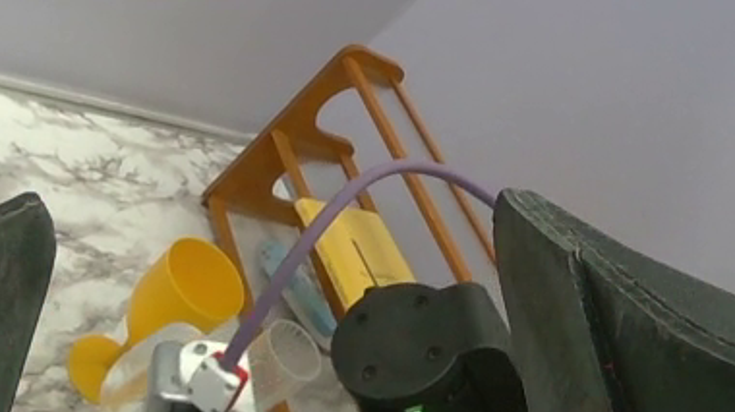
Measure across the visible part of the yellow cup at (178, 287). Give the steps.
Physical size ≈ 9.6 cm
Opposite edges: (132, 295), (239, 278)
Apparent size = √((239 - 132)² + (295 - 278)²) = 108 px
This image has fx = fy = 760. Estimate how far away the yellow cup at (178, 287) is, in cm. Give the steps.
Distance = focal length · physical size / apparent size = 760 · 9.6 / 108 = 67.6 cm
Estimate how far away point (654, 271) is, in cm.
9.9
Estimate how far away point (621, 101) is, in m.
0.914
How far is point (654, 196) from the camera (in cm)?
86.7
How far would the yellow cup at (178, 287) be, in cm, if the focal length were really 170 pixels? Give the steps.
Distance = focal length · physical size / apparent size = 170 · 9.6 / 108 = 15.1 cm
